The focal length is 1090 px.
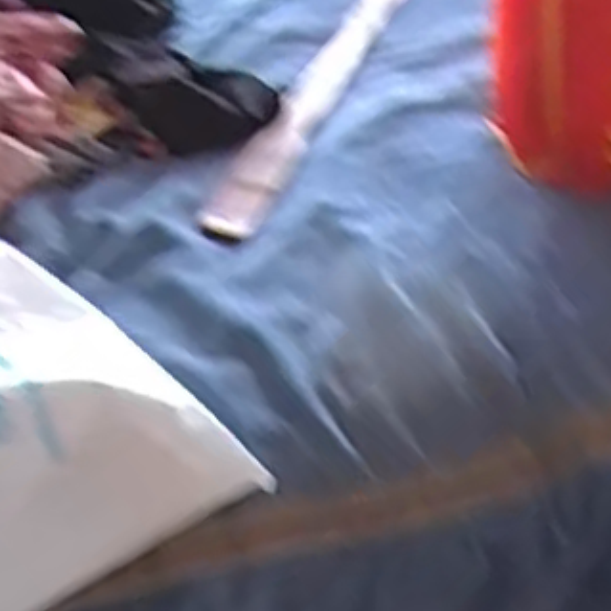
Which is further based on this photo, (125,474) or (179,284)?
(179,284)

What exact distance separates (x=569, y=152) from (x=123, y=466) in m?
0.41

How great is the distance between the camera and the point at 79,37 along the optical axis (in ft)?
2.83

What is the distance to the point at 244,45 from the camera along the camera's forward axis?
3.224ft

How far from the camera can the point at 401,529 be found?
23.47 inches

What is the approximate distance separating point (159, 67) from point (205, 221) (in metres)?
0.18

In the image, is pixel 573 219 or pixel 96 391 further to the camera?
pixel 573 219

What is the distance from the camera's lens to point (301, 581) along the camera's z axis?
1.932ft

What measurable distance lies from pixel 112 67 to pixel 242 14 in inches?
7.84

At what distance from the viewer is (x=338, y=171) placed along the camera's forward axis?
0.81m

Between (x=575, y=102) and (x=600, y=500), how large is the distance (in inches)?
11.62

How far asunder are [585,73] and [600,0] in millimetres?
52

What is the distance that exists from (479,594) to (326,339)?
0.17 metres

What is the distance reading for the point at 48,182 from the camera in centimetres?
79.9

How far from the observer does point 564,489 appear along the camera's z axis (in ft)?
2.00

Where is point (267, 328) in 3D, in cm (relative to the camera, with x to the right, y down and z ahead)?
(-2.3, 1.4, 65.9)

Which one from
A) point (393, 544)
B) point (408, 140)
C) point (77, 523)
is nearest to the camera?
point (77, 523)

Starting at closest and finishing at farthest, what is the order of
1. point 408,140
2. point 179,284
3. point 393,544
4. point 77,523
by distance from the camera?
point 77,523 → point 393,544 → point 179,284 → point 408,140

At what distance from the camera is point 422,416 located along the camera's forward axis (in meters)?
0.62

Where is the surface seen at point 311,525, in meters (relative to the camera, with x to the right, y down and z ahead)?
(0.003, 0.119, 0.585)

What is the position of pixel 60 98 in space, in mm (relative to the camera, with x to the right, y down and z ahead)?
(-184, -156, 826)

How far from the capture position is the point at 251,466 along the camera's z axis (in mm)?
579

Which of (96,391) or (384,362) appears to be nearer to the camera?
(96,391)
